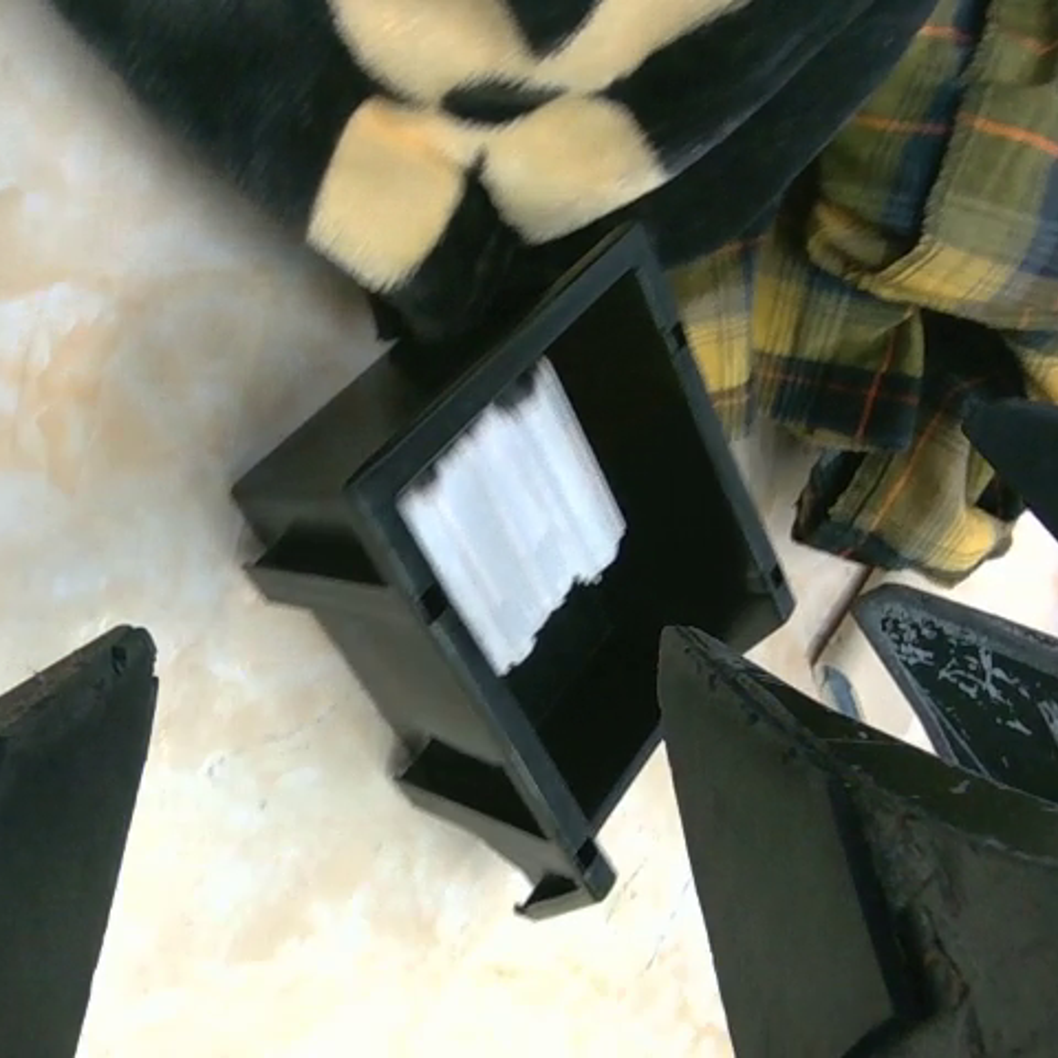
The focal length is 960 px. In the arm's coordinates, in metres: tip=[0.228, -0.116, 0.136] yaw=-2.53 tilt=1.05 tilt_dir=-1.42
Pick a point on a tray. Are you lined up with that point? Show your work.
Tray: at (331, 556)
Where the gripper would land, going straight down: (111, 607)
Error right in the image ≈ 0.036 m
Error up in the image ≈ 0.014 m
Image right, in the arm's axes = (cos(yaw), sin(yaw)) = (cos(-2.53), sin(-2.53)) = (-0.819, -0.574)
Image up, in the arm's axes = (-sin(yaw), cos(yaw)) = (0.574, -0.819)
Move = error right × image right + error up × image up = 0.036 × (-0.819, -0.574) + 0.014 × (0.574, -0.819) = (-0.021, -0.032) m
Target = tip + move = (0.228, -0.116) + (-0.021, -0.032) = (0.207, -0.148) m
Distance to move = √((-0.021)² + (-0.032)²) = 0.038 m
Lined up (within 0.02 m)? 0.038 ≥ 0.02, so no
